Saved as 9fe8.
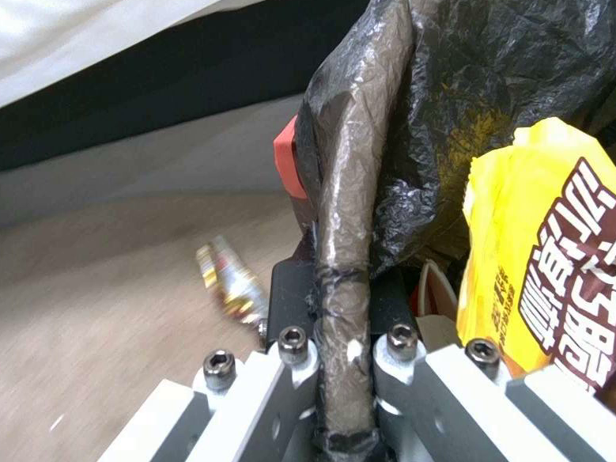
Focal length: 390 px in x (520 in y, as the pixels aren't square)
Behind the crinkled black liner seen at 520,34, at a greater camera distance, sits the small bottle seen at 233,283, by 408 mm.
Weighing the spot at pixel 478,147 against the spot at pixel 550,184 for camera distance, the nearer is the spot at pixel 550,184.
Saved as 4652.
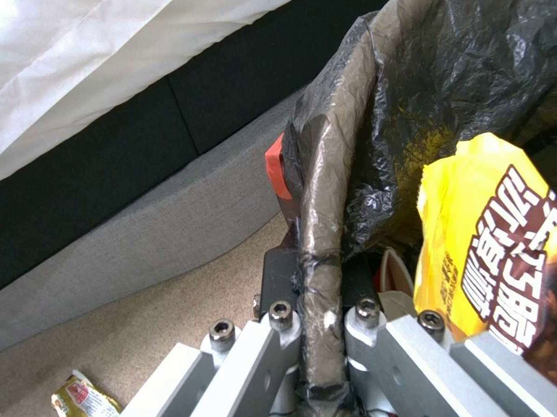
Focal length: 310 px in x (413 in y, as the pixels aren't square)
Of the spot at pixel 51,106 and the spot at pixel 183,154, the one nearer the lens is the spot at pixel 51,106.
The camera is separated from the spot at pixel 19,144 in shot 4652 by 326 mm.
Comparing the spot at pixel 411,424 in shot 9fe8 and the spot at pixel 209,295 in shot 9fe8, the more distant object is the spot at pixel 209,295 in shot 9fe8.
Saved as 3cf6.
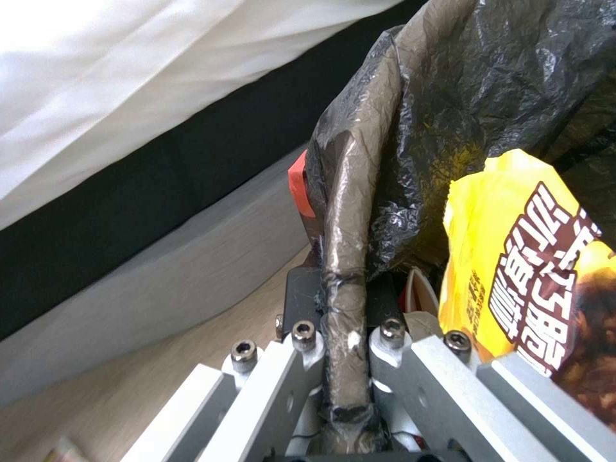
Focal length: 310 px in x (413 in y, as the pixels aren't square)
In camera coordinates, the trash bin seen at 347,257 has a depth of 105 mm.
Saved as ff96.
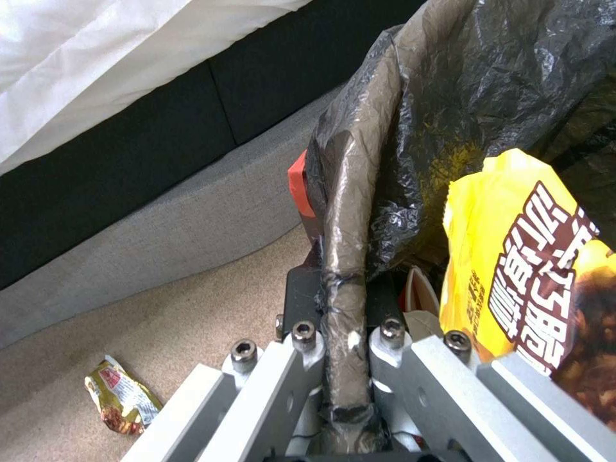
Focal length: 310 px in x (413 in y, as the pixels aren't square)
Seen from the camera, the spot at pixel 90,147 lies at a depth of 394 mm.
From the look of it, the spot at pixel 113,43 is 290 mm from the camera.
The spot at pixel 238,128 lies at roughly 472 mm from the camera.
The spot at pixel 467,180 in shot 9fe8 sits 131 mm from the camera.
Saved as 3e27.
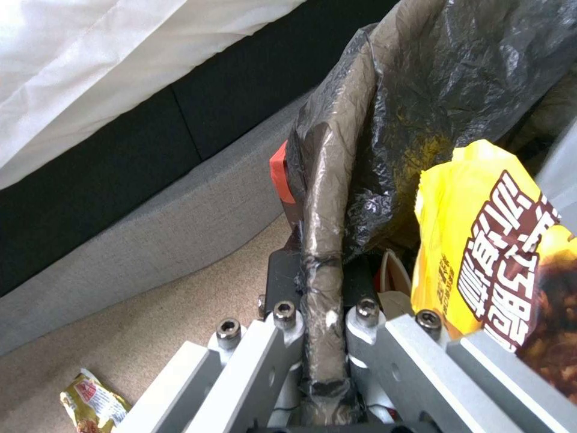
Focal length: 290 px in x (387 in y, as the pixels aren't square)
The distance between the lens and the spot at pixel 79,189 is 415 mm.
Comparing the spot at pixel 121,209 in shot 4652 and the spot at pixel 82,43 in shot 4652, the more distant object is the spot at pixel 121,209 in shot 4652.
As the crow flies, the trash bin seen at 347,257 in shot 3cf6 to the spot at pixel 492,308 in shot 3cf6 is 58 mm.
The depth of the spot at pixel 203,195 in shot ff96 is 471 mm.
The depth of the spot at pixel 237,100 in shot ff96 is 451 mm.
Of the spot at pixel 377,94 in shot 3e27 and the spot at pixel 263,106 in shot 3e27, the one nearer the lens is the spot at pixel 377,94 in shot 3e27.
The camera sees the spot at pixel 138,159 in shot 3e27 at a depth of 428 mm.
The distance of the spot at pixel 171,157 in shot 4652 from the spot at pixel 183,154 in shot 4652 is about 17 mm.
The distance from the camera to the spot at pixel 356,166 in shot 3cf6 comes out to 111 mm.
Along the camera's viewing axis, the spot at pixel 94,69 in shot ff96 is 299 mm out.
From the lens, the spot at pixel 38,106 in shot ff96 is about 299 mm away.
